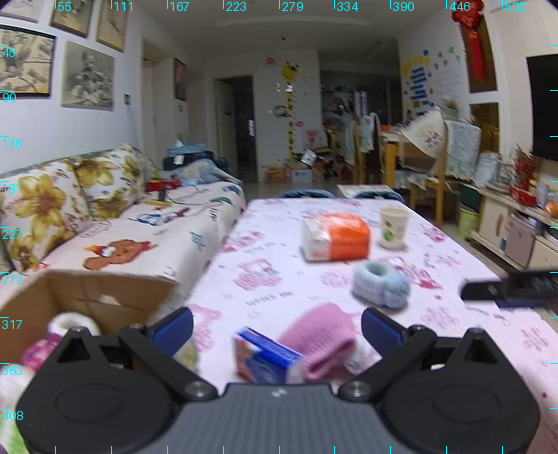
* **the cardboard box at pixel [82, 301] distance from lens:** 23.2 cm
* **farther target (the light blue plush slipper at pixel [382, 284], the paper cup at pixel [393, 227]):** The paper cup
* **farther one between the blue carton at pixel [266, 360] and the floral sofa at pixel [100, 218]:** The floral sofa
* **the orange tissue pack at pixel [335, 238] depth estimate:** 46.0 cm
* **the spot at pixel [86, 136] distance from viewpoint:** 122.8 cm
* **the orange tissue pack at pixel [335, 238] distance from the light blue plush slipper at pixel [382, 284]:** 14.7 cm
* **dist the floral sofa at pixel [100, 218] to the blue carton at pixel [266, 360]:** 121.5 cm
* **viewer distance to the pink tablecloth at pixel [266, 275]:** 43.4 cm
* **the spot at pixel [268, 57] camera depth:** 336.6 cm
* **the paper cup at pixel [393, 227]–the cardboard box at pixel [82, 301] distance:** 52.4 cm
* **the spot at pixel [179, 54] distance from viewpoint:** 249.5 cm
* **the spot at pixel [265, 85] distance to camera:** 355.1 cm
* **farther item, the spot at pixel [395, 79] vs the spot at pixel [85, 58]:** The spot at pixel [395, 79]
